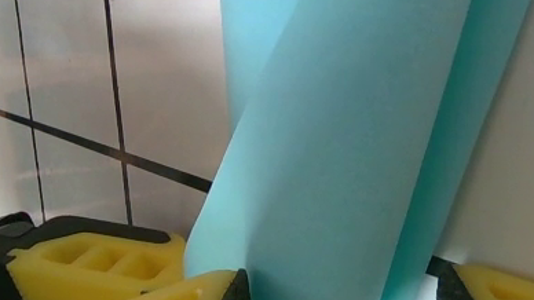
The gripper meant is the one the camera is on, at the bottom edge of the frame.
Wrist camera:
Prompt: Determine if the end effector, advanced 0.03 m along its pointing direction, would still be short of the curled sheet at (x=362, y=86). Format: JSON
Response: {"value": false}

